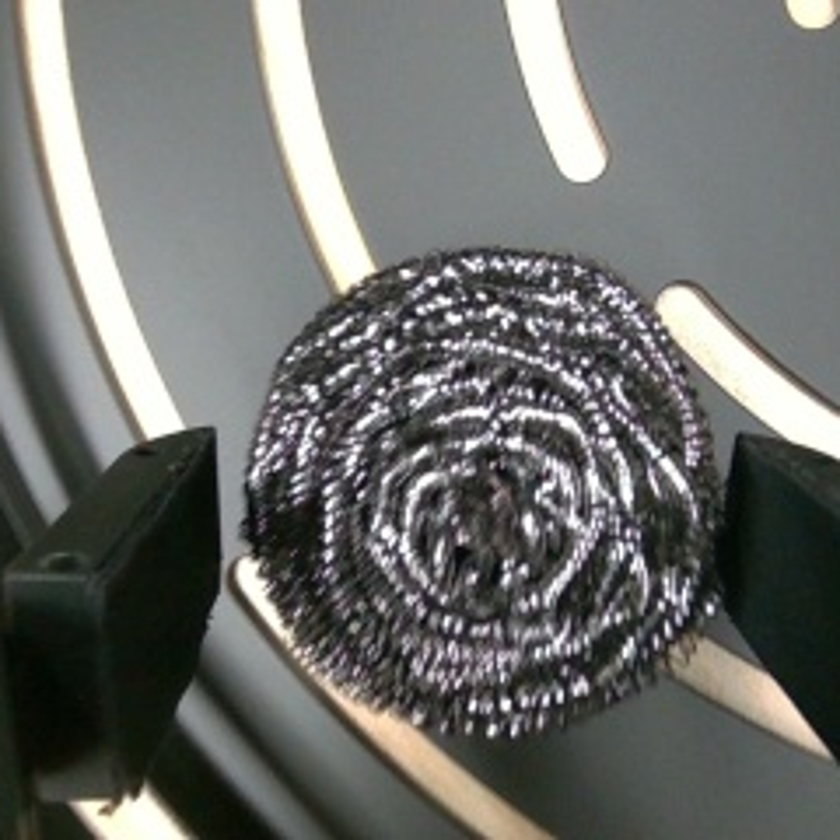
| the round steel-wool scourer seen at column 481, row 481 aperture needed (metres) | 0.048 |
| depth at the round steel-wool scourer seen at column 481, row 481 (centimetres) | 7.2 |
